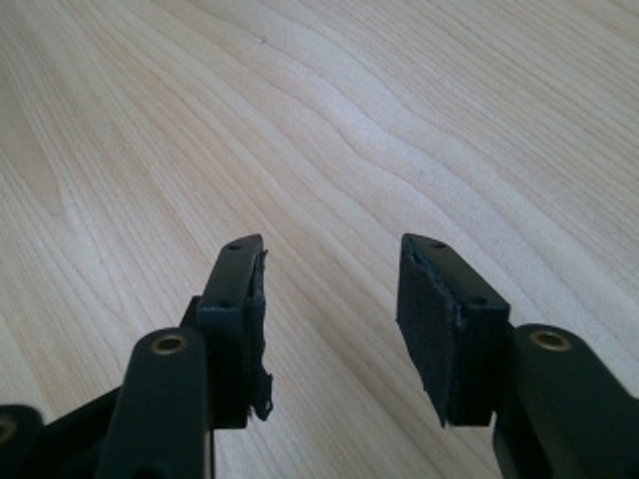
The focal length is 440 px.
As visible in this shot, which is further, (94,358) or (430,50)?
(430,50)

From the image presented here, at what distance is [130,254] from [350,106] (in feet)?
0.338

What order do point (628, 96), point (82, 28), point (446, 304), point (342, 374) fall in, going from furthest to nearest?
point (82, 28), point (628, 96), point (342, 374), point (446, 304)

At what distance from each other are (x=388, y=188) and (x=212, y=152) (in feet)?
0.232

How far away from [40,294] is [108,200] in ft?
0.145

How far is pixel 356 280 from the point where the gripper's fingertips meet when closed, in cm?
4.2

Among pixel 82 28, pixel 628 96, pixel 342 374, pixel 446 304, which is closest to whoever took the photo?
pixel 446 304

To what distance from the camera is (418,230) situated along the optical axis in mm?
156

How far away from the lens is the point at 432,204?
15.8cm

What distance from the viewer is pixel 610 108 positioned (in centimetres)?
16.4

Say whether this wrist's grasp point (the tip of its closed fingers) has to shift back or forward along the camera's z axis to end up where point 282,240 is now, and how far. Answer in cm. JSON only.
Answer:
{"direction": "forward", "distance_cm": 4.6}

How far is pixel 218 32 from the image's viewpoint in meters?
0.191

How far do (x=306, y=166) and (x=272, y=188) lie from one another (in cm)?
1.6

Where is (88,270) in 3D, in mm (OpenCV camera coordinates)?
(-89, 12, 161)

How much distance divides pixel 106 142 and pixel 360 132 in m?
0.106

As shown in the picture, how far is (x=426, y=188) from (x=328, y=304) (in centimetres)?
5.5

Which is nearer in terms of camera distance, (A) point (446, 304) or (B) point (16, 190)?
(A) point (446, 304)

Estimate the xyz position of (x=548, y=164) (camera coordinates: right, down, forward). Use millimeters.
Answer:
(82, -27, 159)

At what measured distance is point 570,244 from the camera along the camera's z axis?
150mm

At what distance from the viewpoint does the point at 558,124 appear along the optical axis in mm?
164

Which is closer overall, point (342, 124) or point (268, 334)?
point (268, 334)

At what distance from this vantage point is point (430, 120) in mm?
169

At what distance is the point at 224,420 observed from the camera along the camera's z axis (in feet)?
0.242

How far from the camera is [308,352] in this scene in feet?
0.481

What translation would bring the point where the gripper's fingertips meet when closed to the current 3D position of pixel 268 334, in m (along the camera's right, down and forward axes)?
(-0.020, 0.026, 0.037)

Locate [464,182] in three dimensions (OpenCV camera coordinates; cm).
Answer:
(5.2, -2.1, 16.0)

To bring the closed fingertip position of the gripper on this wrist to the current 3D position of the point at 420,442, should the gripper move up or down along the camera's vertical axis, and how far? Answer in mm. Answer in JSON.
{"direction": "down", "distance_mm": 56}
